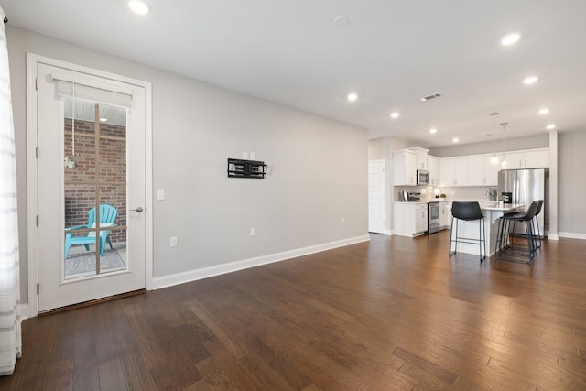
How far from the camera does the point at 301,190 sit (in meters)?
4.80

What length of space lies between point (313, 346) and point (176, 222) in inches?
90.3

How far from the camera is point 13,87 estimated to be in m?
2.40

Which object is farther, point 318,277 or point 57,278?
point 318,277

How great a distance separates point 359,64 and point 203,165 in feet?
7.82

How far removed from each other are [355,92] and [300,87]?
876 mm

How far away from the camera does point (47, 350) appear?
198 cm

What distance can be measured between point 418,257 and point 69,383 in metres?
4.69

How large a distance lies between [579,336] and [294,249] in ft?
11.4

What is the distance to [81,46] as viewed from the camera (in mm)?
2738

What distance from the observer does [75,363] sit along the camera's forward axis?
71.8 inches

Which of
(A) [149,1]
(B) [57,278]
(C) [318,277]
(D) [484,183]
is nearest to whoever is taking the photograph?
(A) [149,1]

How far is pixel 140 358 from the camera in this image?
74.0 inches

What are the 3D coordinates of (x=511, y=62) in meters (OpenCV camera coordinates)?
(2.53, -1.54, 3.00)

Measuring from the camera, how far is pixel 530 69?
3150mm

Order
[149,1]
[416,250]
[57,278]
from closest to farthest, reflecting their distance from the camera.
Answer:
[149,1], [57,278], [416,250]

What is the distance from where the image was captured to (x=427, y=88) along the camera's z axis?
378 centimetres

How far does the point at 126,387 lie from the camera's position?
160cm

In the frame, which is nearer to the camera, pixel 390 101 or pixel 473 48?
pixel 473 48

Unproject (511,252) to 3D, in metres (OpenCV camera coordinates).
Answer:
(4.24, 1.10, 5.02)

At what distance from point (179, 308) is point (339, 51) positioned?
321cm

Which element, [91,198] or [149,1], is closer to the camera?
[149,1]

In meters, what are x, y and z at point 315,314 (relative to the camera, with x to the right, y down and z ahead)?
(0.22, 1.16, 2.52)
